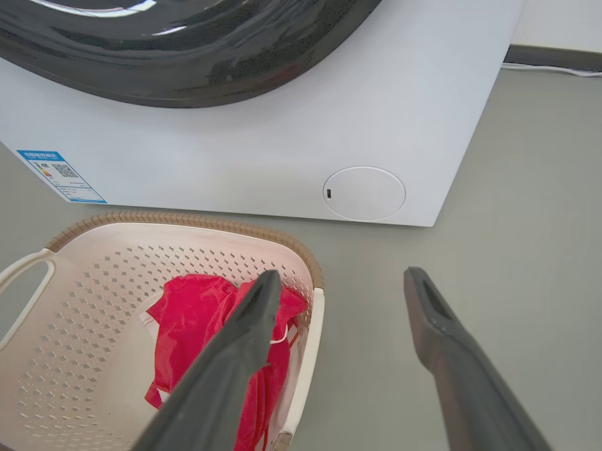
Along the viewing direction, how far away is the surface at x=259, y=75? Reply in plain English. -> In this image, the depth of the surface at x=259, y=75 is roughly 0.263 m.
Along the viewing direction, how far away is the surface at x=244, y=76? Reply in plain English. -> In this image, the depth of the surface at x=244, y=76 is roughly 0.266 m.
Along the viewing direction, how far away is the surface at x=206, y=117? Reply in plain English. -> In this image, the depth of the surface at x=206, y=117 is roughly 0.335 m.
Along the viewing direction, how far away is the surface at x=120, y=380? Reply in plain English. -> In this image, the depth of the surface at x=120, y=380 is roughly 0.405 m.
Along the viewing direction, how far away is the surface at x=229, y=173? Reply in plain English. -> In this image, the depth of the surface at x=229, y=173 is roughly 0.413 m.
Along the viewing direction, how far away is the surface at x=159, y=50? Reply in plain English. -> In this image, the depth of the surface at x=159, y=50 is roughly 0.272 m.
